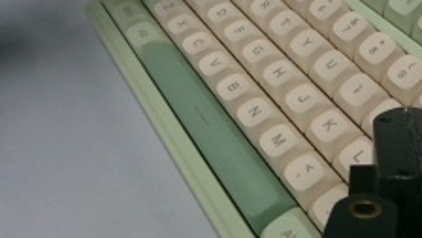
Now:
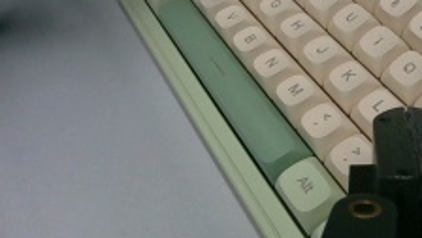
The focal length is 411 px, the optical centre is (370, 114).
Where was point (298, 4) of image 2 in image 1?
[280, 50]
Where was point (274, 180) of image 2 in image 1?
[259, 233]
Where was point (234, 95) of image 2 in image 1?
[219, 145]
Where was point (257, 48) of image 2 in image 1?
[240, 96]
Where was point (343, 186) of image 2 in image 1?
hidden
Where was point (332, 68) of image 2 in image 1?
[314, 118]
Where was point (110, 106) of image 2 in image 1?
[96, 151]
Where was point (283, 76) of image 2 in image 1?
[266, 126]
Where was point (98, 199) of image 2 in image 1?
out of view
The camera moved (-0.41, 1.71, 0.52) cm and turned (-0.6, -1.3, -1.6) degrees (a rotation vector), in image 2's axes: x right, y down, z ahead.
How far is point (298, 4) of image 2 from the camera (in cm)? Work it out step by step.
Match in image 1: (280, 50)
Lens distortion: small
Corrected for the turn = (280, 50) rotated by (0.6, 1.3, 1.6) degrees = (291, 44)
Parallax in y = 44 - 4 = 40 px
Pixels from centre = 44 - 114 = -70 px
Depth = (focal length × move down - pixels from centre × move ahead) / parallax = (411 × 1.71 - (-70) × 0.52) / 40 = (702.81 - (-36.4)) / 40 = 739.21 / 40 = 18.5 cm
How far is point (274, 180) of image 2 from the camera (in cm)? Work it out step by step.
Match in image 1: (259, 233)
Lens distortion: small
Corrected for the turn = (259, 233) rotated by (0.6, 1.3, 1.6) degrees = (266, 225)
Parallax in y = 225 - 180 = 45 px
Pixels from centre = 225 - 114 = 111 px
Depth = (focal length × move down - pixels from centre × move ahead) / parallax = (411 × 1.71 - 111 × 0.52) / 45 = (702.81 - 57.72) / 45 = 645.09 / 45 = 14.3 cm
